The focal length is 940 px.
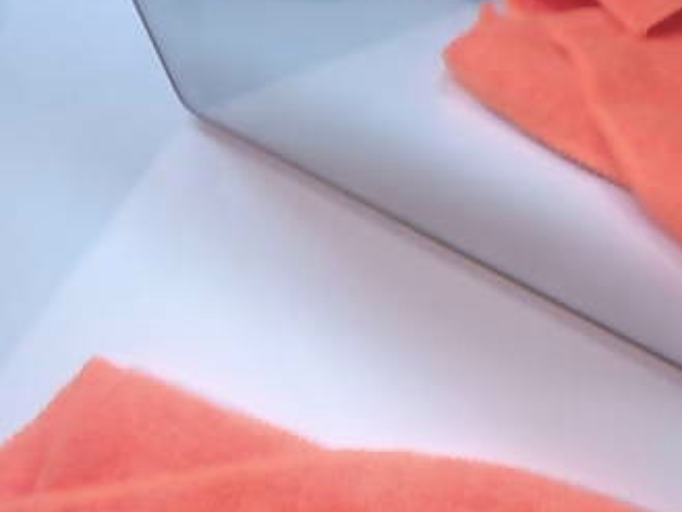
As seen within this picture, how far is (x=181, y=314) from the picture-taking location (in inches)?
10.83

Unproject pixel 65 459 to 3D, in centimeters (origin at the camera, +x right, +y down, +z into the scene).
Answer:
(-6.8, 5.1, 24.7)

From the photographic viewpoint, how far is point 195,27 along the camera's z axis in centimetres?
25.9

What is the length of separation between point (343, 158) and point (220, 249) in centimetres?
4.8

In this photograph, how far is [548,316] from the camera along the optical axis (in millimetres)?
231

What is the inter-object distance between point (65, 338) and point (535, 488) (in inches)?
5.96

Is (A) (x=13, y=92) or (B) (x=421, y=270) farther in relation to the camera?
(A) (x=13, y=92)

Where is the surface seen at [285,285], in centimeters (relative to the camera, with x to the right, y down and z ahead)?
(-1.5, 0.8, 26.6)

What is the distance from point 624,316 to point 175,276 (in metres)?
0.133

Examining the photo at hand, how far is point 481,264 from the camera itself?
24.5cm

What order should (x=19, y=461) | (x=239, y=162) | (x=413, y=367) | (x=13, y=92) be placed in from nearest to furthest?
(x=413, y=367) → (x=19, y=461) → (x=239, y=162) → (x=13, y=92)

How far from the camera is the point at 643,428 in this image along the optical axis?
0.688ft

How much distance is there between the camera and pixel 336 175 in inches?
10.53

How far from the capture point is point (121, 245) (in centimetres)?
29.5

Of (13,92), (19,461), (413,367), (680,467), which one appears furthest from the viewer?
(13,92)

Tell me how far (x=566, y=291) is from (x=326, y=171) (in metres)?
0.081

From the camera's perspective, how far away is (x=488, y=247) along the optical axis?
0.237m

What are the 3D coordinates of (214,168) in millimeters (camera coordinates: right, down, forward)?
(-37, -26, 294)

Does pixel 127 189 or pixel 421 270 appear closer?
pixel 421 270

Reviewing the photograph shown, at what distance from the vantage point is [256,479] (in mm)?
224

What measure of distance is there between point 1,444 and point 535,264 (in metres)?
0.155

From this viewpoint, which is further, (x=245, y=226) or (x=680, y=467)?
(x=245, y=226)

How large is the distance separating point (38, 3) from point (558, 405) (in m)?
0.243
